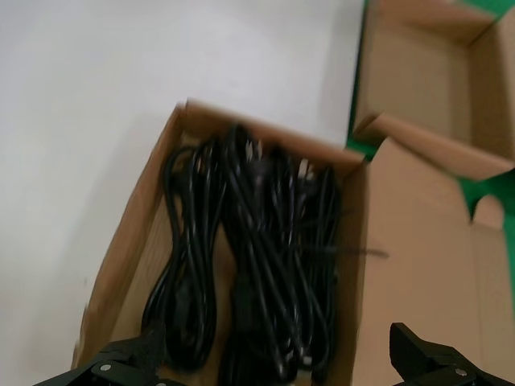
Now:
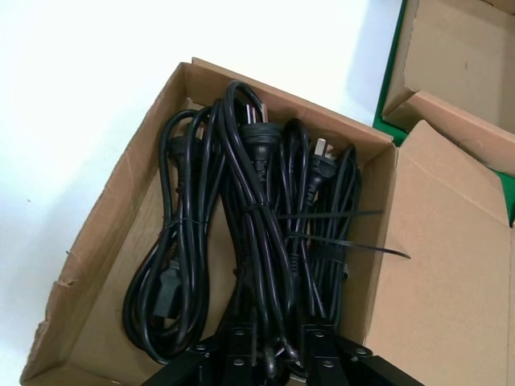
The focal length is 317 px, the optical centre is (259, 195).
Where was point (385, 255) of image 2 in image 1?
[367, 257]
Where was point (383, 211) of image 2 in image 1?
[362, 220]
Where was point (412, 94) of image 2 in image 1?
[376, 117]
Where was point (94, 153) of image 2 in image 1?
[101, 189]
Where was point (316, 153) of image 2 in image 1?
[300, 173]
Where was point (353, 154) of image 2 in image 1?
[332, 173]
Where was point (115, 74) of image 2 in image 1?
[114, 116]
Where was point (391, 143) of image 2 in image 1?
[363, 160]
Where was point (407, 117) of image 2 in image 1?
[375, 134]
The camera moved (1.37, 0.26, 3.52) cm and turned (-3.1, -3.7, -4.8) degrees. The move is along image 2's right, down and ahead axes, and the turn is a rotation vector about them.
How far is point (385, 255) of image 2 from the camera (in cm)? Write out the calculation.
Match in image 1: (367, 257)
Lens distortion: small
Without the rotation = (367, 257) rotated by (3.1, 3.7, 4.8) degrees = (384, 250)
Shift in y = 250 − 255 = -5 px, too small to triangulate
Depth ≈ 24.1 cm
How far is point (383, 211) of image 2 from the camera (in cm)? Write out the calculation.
Match in image 1: (362, 220)
Lens distortion: small
Without the rotation = (362, 220) rotated by (3.1, 3.7, 4.8) degrees = (383, 213)
Shift in y = 213 − 211 = 2 px, too small to triangulate
Depth ≈ 25.1 cm
